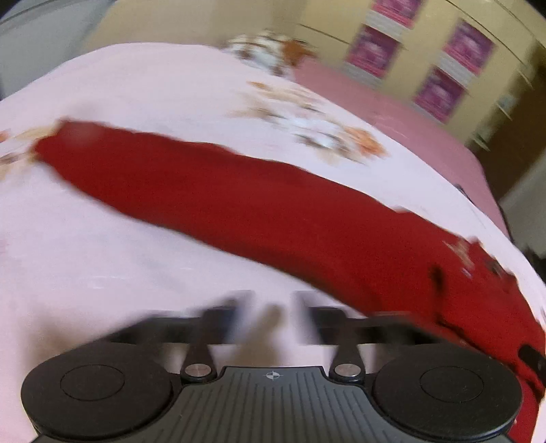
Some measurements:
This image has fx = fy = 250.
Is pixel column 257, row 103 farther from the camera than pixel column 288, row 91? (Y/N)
N.
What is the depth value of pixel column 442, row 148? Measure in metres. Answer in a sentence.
Its depth is about 1.203 meters.
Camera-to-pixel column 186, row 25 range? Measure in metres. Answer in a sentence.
Pixel column 186, row 25 sits about 0.815 meters away.
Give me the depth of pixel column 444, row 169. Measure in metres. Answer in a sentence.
It's roughly 1.011 meters from the lens.
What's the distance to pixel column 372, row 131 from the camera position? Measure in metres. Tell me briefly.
0.421 meters, roughly.
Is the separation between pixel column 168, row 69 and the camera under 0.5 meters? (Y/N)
Y.
